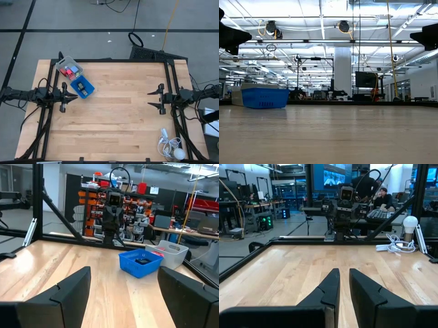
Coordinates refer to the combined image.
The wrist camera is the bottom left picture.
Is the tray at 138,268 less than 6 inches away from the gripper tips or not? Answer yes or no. no
